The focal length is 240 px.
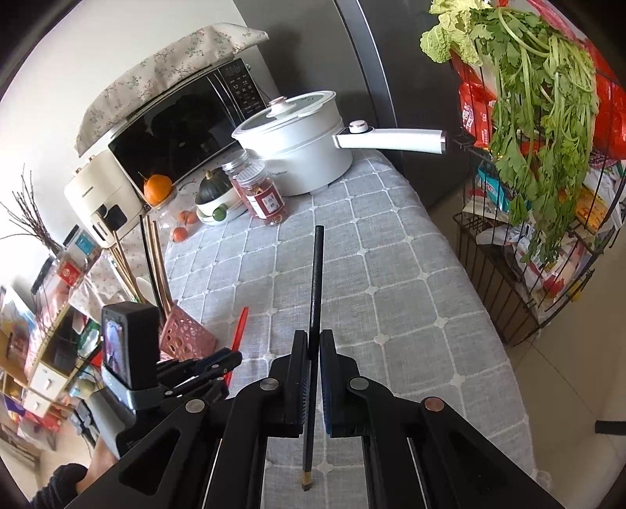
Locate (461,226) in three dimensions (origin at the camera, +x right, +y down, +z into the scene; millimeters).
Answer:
(316, -107, 445)

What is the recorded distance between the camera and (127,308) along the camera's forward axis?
13.9 centimetres

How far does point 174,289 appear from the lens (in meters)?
0.466

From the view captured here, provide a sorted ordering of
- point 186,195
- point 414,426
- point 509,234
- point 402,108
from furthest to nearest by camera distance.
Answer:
point 186,195
point 402,108
point 509,234
point 414,426

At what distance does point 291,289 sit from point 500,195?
0.360 metres

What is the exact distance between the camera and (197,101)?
475 millimetres

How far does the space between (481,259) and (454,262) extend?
0.644 feet

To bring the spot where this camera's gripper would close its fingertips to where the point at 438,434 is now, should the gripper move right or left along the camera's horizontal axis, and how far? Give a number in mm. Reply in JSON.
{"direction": "right", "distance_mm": 35}

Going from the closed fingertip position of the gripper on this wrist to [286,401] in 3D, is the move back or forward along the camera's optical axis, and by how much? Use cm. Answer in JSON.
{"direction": "back", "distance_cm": 5.2}

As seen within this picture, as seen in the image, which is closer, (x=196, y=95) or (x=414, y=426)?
(x=414, y=426)

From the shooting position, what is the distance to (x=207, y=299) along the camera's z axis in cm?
40.8

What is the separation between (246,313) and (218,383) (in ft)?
0.551

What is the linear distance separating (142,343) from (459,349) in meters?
0.290

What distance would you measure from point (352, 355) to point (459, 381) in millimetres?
125

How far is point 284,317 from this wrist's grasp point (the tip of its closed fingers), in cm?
20.8

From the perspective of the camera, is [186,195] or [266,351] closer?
[266,351]

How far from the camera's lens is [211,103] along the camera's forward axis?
500 mm

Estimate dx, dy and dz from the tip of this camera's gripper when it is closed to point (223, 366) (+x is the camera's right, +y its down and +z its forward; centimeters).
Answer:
(-9.8, 5.9, 9.9)

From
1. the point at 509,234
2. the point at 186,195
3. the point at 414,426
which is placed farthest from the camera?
the point at 186,195

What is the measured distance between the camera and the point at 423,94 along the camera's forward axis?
1.503 ft

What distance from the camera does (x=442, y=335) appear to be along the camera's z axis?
0.234m

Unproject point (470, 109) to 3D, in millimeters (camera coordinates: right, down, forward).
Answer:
(234, -249, 240)

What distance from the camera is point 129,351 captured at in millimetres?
126

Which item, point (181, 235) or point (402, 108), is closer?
point (402, 108)

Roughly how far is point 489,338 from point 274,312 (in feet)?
0.938

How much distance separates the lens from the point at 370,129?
378 mm

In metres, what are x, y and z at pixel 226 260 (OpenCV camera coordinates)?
(-0.175, -0.030, 0.457)
